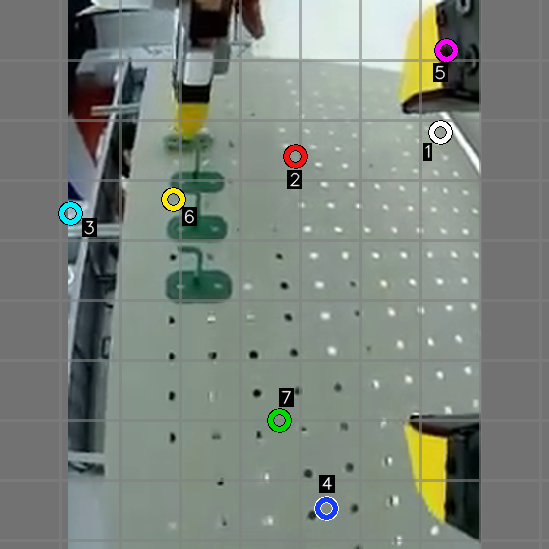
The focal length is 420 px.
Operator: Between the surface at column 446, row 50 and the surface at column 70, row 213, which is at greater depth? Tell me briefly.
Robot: I think the surface at column 70, row 213.
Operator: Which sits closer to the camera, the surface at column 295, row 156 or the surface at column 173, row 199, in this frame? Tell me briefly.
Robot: The surface at column 173, row 199 is closer to the camera.
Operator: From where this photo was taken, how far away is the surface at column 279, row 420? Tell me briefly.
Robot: 237 millimeters from the camera.
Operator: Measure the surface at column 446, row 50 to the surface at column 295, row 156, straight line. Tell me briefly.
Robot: ~291 millimeters
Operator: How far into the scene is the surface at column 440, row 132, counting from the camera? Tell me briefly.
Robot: Estimated at 447 millimeters.
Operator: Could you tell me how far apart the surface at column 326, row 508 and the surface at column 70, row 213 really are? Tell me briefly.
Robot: About 3094 millimeters.
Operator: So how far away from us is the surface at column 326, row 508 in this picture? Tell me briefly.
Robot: 211 millimeters from the camera.
